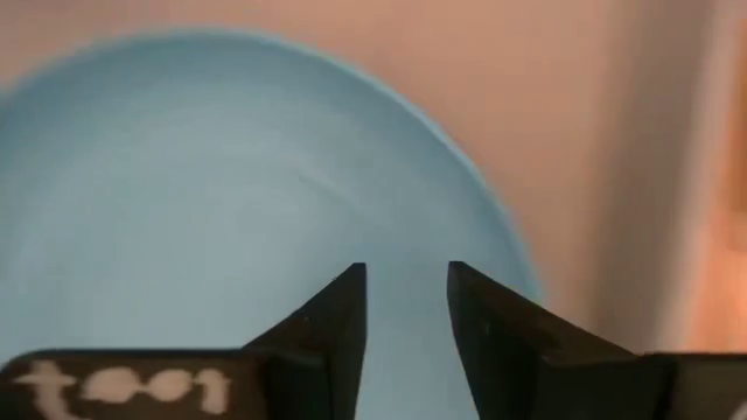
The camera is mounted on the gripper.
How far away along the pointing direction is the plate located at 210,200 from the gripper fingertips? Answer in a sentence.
Measured along the approach axis, the fingertips are short of the plate located at 210,200 by 5.9cm.
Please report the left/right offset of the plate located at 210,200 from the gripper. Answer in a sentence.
With respect to the gripper tips, the lateral displacement of the plate located at 210,200 is 8.2cm left.
